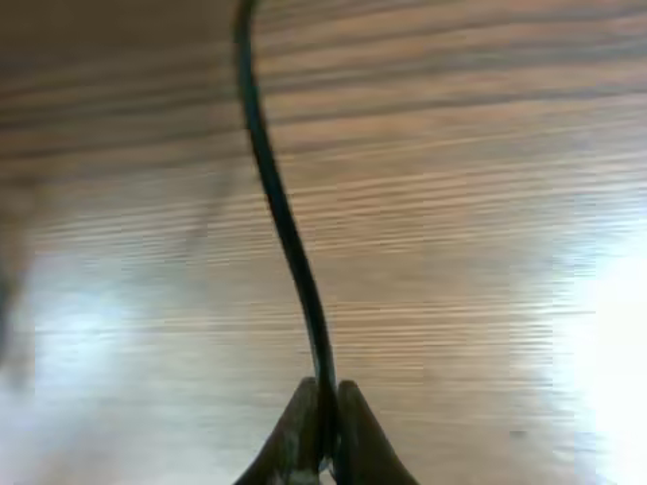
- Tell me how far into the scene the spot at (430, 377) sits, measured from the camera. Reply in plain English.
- That's 17.0 cm.
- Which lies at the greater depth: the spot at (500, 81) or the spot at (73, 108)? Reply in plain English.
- The spot at (73, 108) is farther.
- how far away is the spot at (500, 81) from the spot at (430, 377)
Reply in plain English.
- About 11.0 cm.
